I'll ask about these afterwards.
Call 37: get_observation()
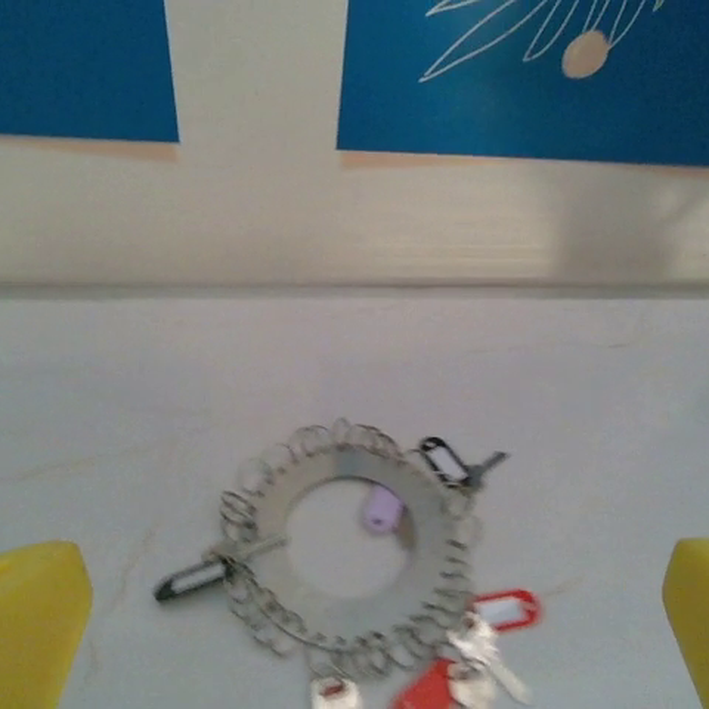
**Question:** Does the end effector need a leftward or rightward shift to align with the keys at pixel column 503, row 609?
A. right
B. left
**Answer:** A

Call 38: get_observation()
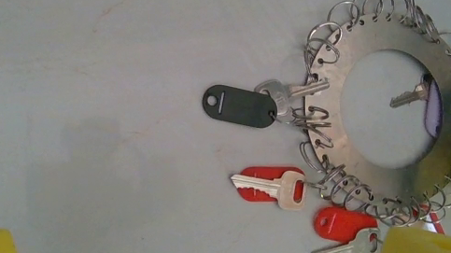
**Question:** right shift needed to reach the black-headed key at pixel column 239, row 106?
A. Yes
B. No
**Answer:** A

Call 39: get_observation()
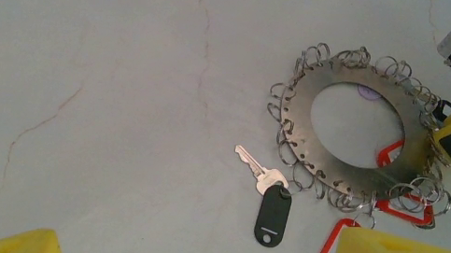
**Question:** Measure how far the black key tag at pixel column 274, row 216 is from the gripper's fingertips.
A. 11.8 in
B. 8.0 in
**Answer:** B

